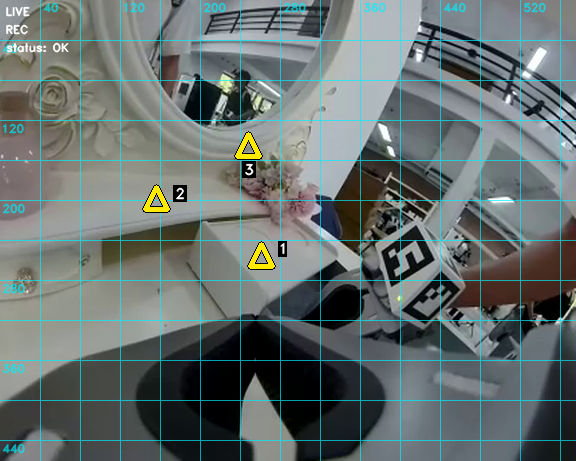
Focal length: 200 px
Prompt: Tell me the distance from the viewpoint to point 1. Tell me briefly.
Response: It's 29 centimetres away.

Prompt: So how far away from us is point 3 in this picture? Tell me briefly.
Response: The depth is 39 centimetres.

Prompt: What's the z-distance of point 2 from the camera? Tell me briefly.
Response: Close to 23 centimetres.

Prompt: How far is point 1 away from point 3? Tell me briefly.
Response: The distance is about 23 centimetres.

